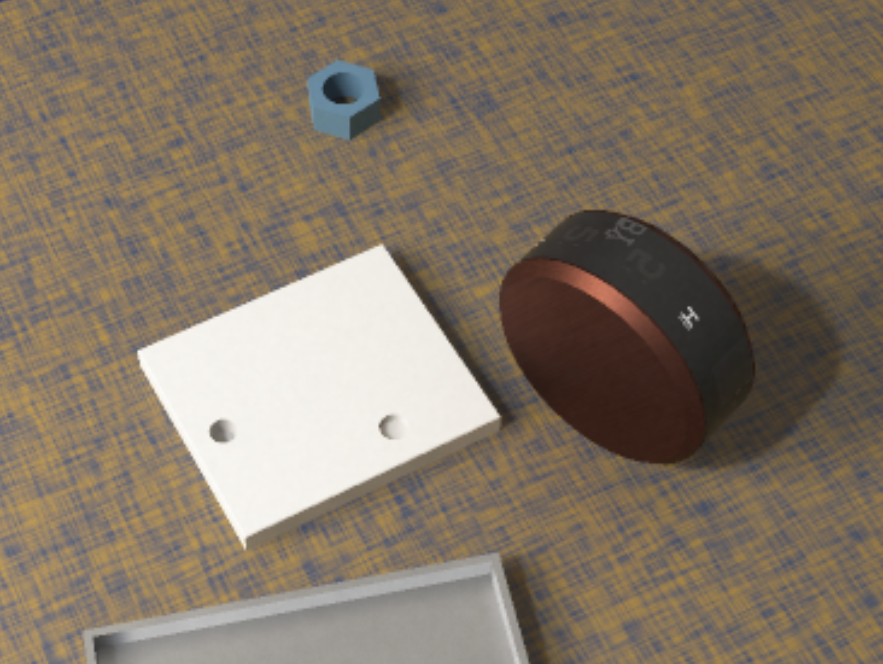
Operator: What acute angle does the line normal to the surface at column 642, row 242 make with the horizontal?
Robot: roughly 84 degrees
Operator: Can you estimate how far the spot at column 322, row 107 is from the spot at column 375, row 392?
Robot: roughly 5in
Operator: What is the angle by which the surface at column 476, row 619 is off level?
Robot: roughly 0 degrees
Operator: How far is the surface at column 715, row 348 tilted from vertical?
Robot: roughly 40 degrees
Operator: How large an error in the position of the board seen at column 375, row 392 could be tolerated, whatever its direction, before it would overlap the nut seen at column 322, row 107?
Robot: roughly 2in
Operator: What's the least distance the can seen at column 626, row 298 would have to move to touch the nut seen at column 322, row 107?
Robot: roughly 4in
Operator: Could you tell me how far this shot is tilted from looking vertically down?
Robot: roughly 35 degrees
